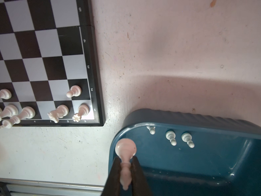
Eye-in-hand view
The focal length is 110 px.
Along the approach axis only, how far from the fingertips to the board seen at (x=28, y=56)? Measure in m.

0.112

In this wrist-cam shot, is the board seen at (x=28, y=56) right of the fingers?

No.

